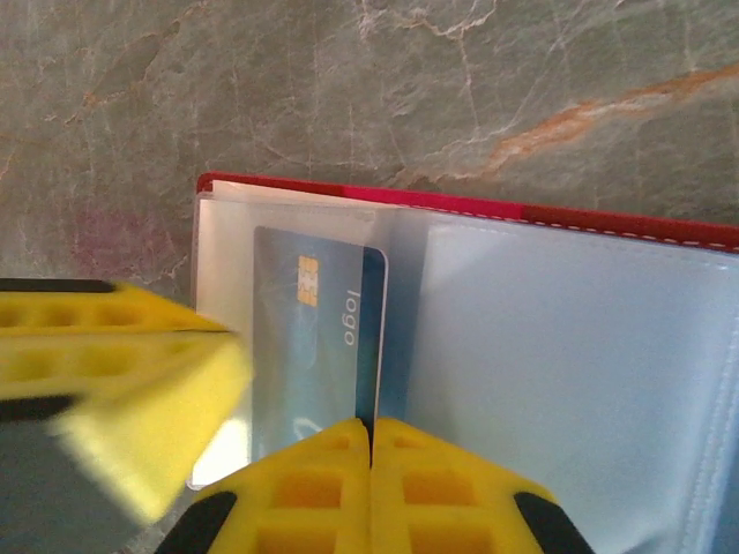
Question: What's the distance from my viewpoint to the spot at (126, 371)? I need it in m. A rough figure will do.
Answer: Close to 0.09m.

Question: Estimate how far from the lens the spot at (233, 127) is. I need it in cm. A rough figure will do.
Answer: About 14cm from the camera.

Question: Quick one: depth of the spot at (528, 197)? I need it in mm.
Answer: The spot at (528, 197) sits about 90mm away.

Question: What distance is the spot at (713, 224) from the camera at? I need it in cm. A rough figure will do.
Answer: The depth is 7cm.

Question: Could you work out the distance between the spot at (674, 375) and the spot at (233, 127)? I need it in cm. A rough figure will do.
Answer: approx 13cm

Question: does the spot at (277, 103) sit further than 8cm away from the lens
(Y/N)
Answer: Y.

